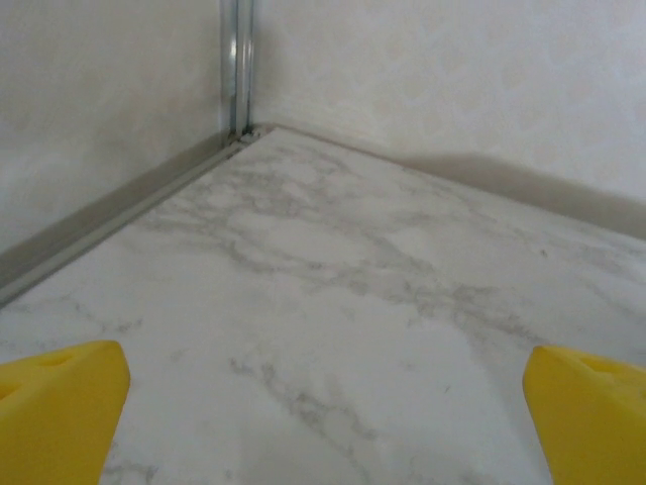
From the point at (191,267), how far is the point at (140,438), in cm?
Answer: roughly 12.7 cm
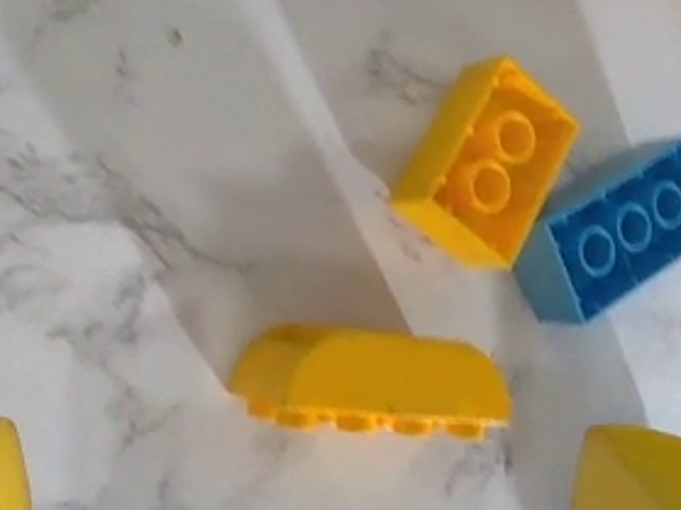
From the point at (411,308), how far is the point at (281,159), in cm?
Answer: roughly 5.6 cm
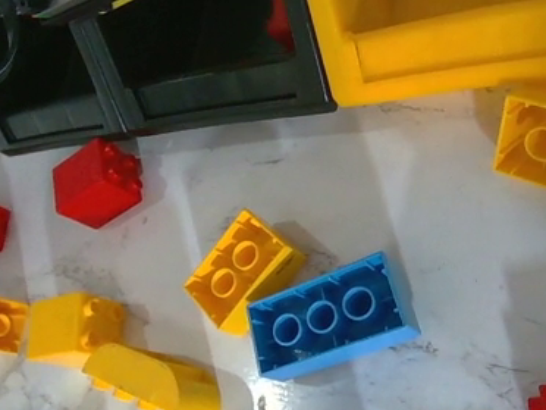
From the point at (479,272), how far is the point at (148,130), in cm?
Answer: roughly 18.0 cm
